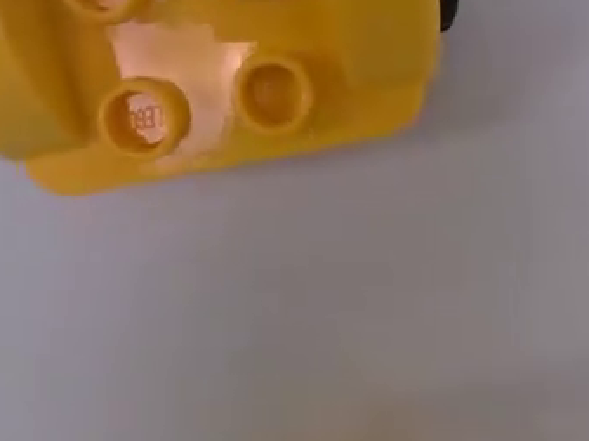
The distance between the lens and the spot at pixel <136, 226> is 10.8cm.
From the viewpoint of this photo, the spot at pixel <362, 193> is 10.3cm away.
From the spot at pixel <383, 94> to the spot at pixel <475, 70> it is 2.5cm.
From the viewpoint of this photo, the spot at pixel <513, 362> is 10.9cm away.
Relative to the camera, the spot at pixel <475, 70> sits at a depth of 9.8cm.
